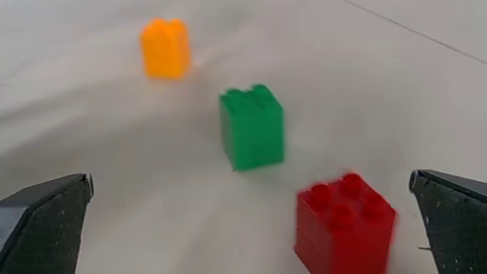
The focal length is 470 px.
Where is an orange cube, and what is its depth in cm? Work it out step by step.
Pixel: (165, 49)
Opposite edges: (165, 21), (165, 77)
Size in pixels = 77 - 21 = 56 px
Physical size ≈ 4.5 cm
Depth = focal length · physical size / size in pixels = 470 · 4.5 / 56 = 37.8 cm
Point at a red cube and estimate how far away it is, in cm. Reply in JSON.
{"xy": [346, 222], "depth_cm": 18.2}
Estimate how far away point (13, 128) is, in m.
0.340
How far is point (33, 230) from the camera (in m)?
0.074
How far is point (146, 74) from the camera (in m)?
0.393
